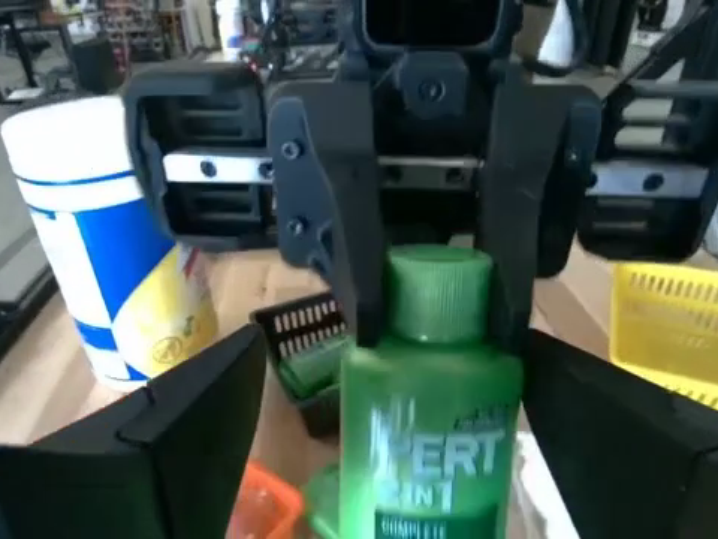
The z-distance from the camera to the green bottle at (427, 391) is 3.4 inches.
Straight-line distance, the green bottle at (427, 391) to the surface at (217, 107): 4.5 inches.
In this image, the depth of the surface at (141, 393) is roughly 2.9 inches.
From where the picture was taken, the surface at (217, 107) is about 6.1 inches away.
